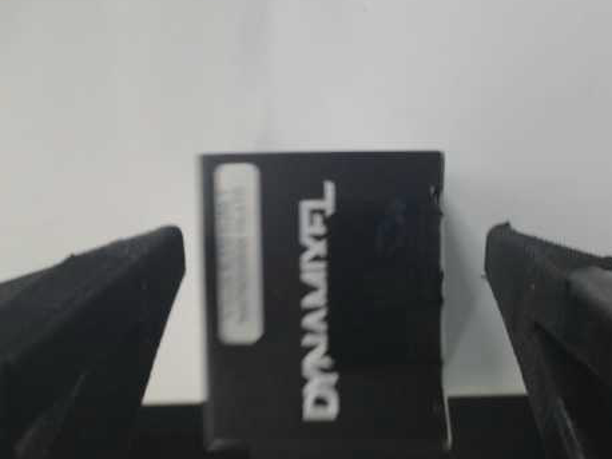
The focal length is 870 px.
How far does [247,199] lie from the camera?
0.159 meters

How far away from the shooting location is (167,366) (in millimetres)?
218

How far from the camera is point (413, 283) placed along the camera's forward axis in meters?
0.157

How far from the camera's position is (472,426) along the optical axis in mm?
214

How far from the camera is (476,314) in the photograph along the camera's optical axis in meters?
0.209

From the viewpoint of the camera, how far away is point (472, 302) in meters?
0.209

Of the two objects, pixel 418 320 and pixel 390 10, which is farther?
pixel 390 10

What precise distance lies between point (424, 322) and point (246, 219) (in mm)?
37

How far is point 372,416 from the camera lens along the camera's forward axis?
0.522 ft

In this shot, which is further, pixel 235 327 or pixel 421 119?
pixel 421 119

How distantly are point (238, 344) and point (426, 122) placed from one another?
7.7 centimetres

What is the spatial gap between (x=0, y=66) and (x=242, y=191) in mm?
92

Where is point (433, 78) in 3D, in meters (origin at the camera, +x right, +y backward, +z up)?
(0.030, -0.205, 0.036)

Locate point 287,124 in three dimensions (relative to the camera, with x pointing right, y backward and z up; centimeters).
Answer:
(-0.4, -20.9, 2.5)

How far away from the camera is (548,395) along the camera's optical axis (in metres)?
0.134

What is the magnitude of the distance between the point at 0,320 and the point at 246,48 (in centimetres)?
12.3

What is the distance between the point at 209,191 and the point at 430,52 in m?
0.073

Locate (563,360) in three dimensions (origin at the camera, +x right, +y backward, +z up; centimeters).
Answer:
(4.0, -13.3, -2.0)

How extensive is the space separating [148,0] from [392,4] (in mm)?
59

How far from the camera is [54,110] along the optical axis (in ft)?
0.708
